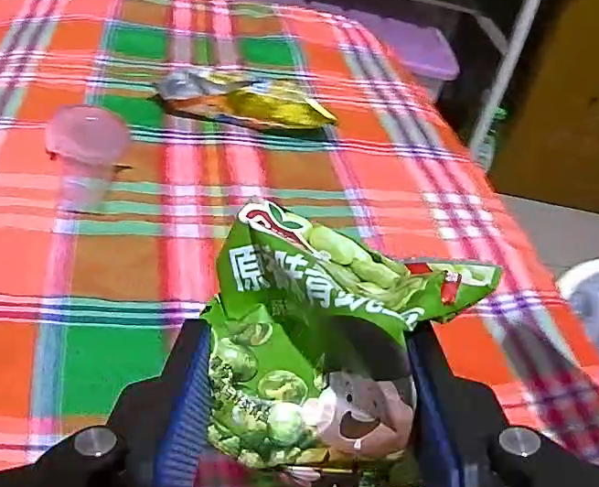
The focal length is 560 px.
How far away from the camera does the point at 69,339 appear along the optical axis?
0.715ft

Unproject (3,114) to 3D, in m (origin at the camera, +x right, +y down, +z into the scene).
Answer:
(-0.187, -0.077, 0.312)

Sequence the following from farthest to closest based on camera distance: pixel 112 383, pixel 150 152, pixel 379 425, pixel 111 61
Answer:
pixel 111 61 → pixel 150 152 → pixel 112 383 → pixel 379 425

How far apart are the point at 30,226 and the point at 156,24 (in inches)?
10.66

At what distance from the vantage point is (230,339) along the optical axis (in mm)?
119

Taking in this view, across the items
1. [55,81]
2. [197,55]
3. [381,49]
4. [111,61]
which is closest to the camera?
[55,81]

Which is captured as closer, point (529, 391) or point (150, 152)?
point (529, 391)

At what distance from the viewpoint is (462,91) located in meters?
1.30

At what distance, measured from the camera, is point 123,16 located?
44.6cm

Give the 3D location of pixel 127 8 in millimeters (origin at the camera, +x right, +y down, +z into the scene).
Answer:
(-156, -207, 456)

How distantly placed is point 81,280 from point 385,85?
312 mm

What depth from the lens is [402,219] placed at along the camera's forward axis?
324mm

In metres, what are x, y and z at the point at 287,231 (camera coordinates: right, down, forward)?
(-0.003, -0.003, 0.124)

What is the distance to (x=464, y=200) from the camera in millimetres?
352

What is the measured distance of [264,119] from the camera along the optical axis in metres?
0.36

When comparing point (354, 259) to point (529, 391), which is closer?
point (354, 259)

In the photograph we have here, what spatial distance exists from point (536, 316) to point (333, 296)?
0.22 metres

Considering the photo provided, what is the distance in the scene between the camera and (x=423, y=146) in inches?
15.45

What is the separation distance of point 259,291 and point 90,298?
0.14 m

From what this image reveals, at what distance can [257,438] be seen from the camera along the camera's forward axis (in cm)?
10.9

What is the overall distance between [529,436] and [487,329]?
205mm

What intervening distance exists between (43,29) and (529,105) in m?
1.07

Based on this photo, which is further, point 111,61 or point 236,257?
point 111,61
